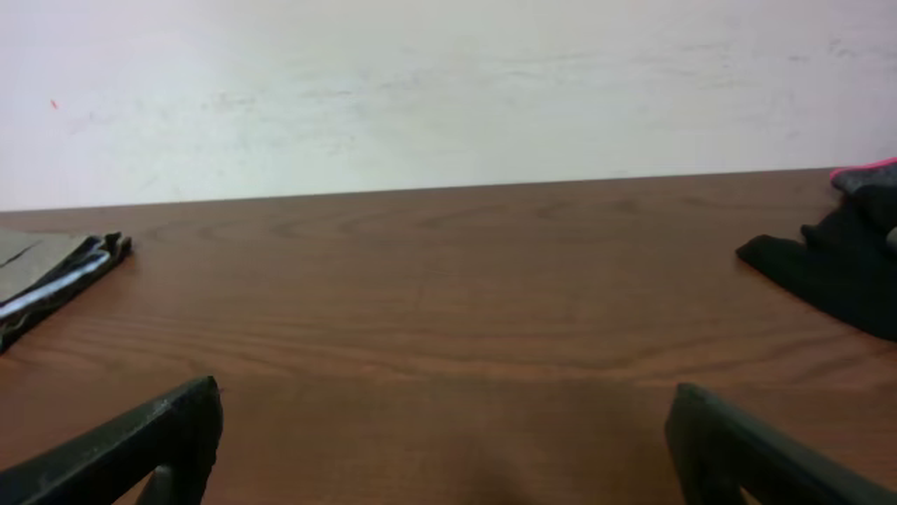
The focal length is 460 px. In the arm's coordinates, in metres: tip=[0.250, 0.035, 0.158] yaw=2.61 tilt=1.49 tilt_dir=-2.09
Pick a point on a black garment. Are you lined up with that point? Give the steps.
Black garment: pixel (836, 271)
Spot straight below the gripper: below the picture
Offset right in the picture ≈ 0.286 m
Offset up in the picture ≈ 0.240 m
Picture right, in the arm's axes = (cos(yaw), sin(yaw)) = (cos(2.61), sin(2.61)) = (-0.862, 0.507)
Picture up, in the arm's axes = (-sin(yaw), cos(yaw)) = (-0.507, -0.862)
Move = offset right × picture right + offset up × picture up = 0.286 × (-0.862, 0.507) + 0.240 × (-0.507, -0.862) = (-0.368, -0.062) m
Target = tip + move = (0.250, 0.035) + (-0.368, -0.062) = (-0.118, -0.027) m
Length of the move = √((-0.368)² + (-0.062)²) = 0.373 m
Lined up (within 0.02 m)? 0.373 ≥ 0.02, so no
